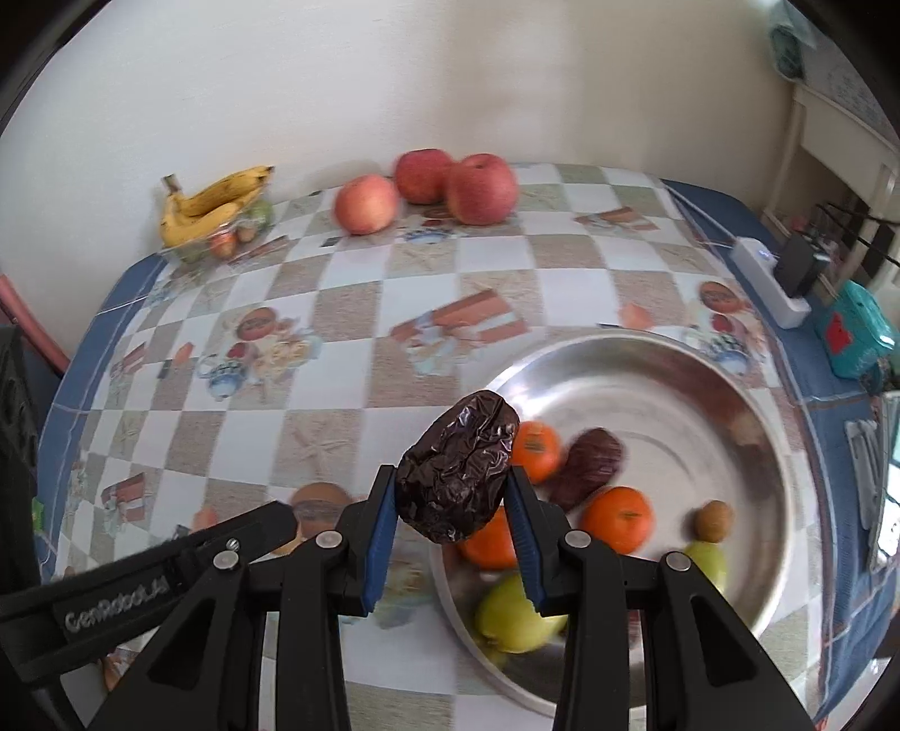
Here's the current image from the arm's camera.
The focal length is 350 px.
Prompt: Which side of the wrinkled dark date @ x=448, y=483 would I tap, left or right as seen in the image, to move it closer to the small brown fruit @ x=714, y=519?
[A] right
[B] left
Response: [B] left

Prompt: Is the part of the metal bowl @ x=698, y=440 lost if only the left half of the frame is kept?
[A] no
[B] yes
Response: [B] yes

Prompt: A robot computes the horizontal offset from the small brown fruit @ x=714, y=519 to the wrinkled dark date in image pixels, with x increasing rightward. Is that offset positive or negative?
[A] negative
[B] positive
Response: [A] negative

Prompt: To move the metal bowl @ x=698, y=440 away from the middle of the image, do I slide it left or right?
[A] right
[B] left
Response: [A] right

